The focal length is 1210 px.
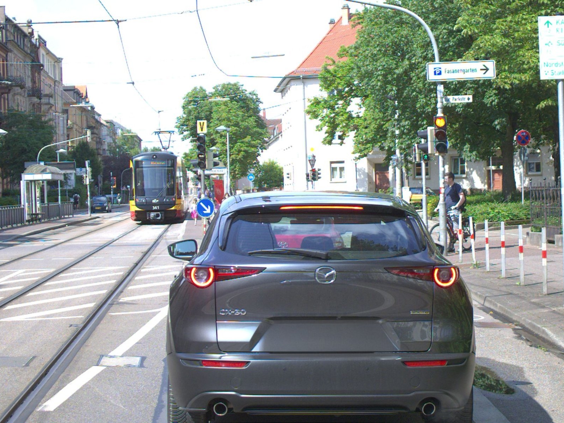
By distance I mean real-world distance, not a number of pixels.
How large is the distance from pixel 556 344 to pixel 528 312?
209 cm

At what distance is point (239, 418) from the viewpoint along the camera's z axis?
6750 mm

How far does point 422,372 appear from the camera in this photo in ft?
21.2

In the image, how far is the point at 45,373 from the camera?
1018 centimetres

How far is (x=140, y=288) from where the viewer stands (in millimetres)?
18751

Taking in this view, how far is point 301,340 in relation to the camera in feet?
21.8

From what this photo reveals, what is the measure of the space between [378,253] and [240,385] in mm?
1293

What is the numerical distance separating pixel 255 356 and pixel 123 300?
10.7 metres

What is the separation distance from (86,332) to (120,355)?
6.05 ft

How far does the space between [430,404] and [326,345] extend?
0.65 m

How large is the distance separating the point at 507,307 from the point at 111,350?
6139 millimetres

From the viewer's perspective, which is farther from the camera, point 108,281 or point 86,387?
point 108,281

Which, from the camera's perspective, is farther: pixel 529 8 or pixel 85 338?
pixel 529 8

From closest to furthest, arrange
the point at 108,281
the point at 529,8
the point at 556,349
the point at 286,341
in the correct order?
1. the point at 286,341
2. the point at 556,349
3. the point at 108,281
4. the point at 529,8

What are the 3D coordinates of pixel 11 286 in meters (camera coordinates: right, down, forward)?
(-4.50, 1.23, 20.12)

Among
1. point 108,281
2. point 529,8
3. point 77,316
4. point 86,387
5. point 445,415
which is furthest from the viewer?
point 529,8

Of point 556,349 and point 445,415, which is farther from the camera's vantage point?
point 556,349

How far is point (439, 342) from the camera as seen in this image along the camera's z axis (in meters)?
6.50

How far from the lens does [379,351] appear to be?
21.6ft

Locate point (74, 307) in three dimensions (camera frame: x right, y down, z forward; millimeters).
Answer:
(-2744, 1265, 15978)

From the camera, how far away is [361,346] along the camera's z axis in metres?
6.60

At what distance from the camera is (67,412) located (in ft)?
27.6

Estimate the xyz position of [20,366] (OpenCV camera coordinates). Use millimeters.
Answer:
(-2287, 1341, 10580)
